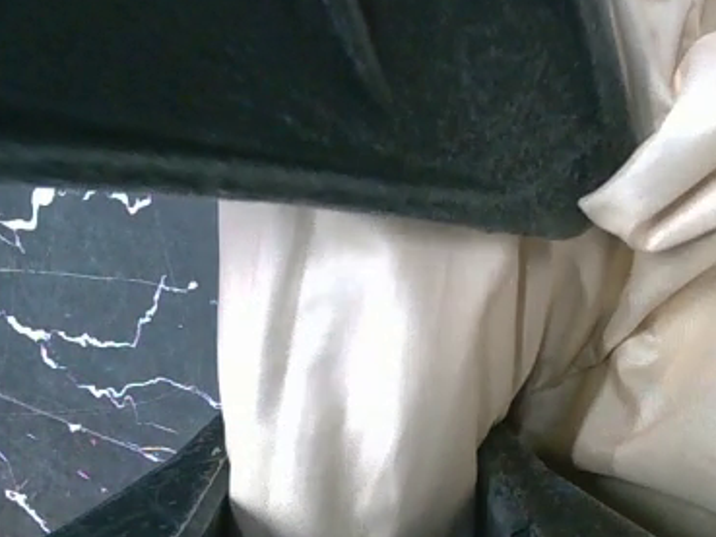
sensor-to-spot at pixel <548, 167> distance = 0.09 m
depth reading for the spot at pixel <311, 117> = 0.07 m
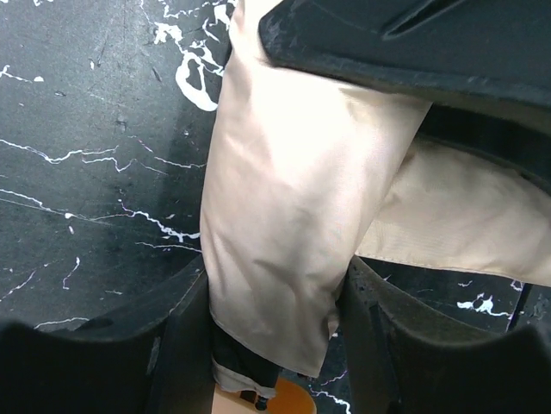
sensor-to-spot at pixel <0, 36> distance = 0.12 m
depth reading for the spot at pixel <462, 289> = 0.20 m
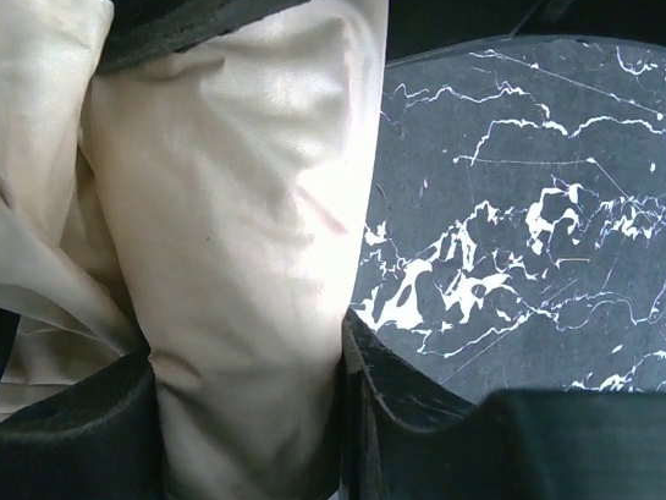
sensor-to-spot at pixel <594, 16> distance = 0.11 m
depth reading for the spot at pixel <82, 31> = 0.08 m
